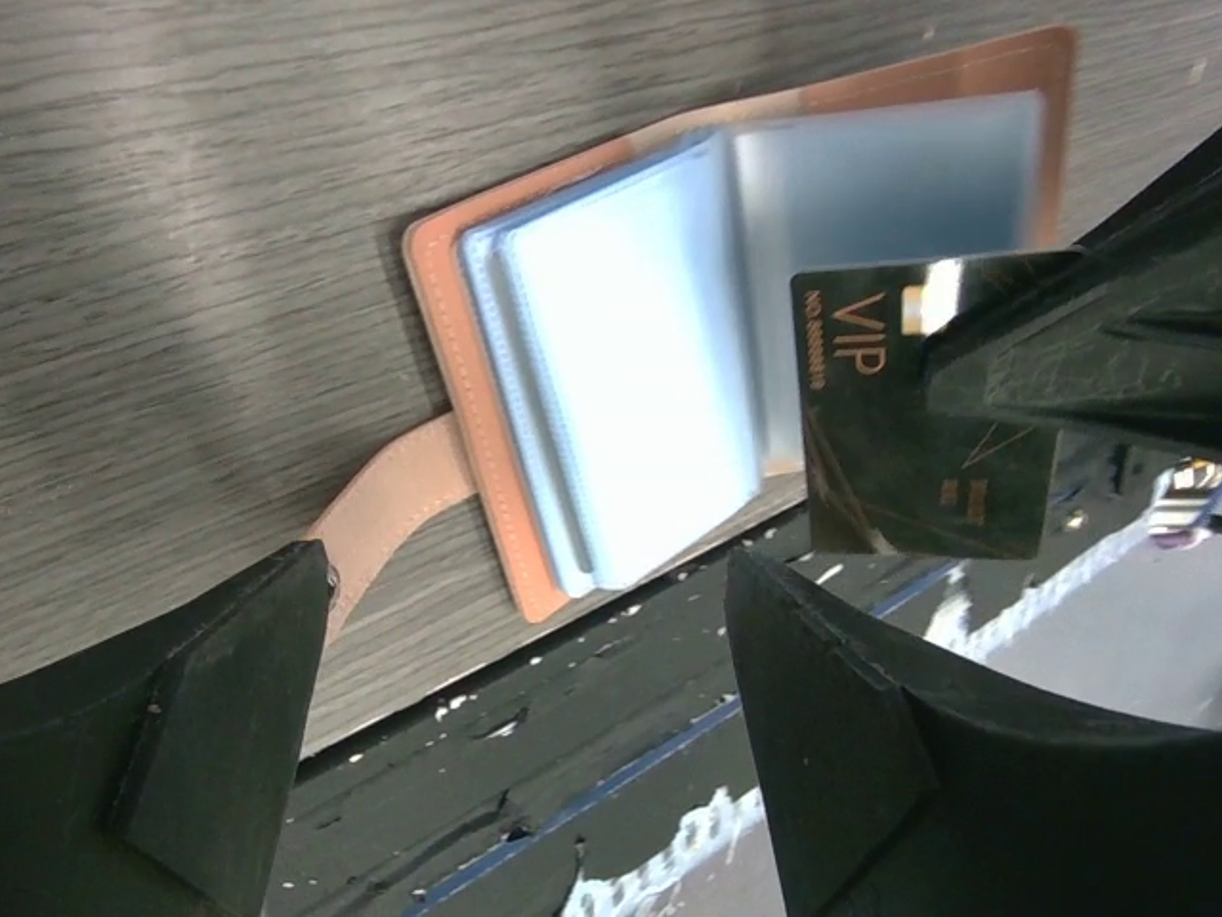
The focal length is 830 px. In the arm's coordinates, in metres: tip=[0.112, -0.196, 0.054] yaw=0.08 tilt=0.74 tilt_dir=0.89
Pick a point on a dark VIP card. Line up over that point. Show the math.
Dark VIP card: at (928, 482)
Spot straight below the gripper: (422, 487)
Error right in the image ≈ 0.101 m
Error up in the image ≈ -0.001 m
Image right, in the arm's axes = (cos(yaw), sin(yaw)) = (cos(0.08), sin(0.08)) = (0.997, 0.080)
Image up, in the arm's axes = (-sin(yaw), cos(yaw)) = (-0.080, 0.997)
Move = error right · image right + error up · image up = 0.101 · (0.997, 0.080) + (-0.001) · (-0.080, 0.997) = (0.101, 0.007) m
New position = tip + move = (0.112, -0.196) + (0.101, 0.007) = (0.213, -0.189) m
Distance to move = √(0.101² + 0.007²) = 0.101 m
Already lined up (within 0.02 m)? 0.101 ≥ 0.02, so no
